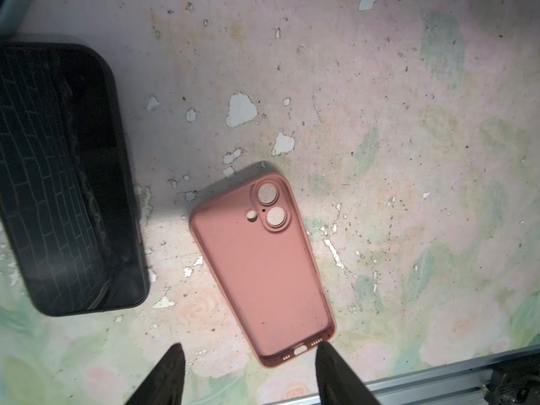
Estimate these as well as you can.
Query: What's the grasp width for the pink phone case (centimeters)?
Result: 7.8
Query: How far does the camera sit from the tabletop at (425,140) (centimeters)?
Result: 17.3
Query: Checking: how far is the pink phone case from my camera right now (centimeters)?
Result: 17.9
